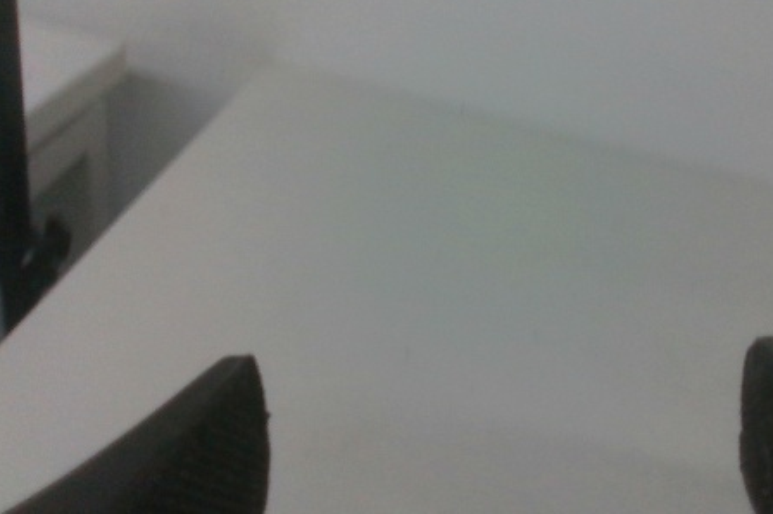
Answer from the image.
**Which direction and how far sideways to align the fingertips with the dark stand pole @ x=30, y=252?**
24.9 centimetres to the left.

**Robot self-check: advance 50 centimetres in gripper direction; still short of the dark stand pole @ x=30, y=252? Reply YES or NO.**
NO.

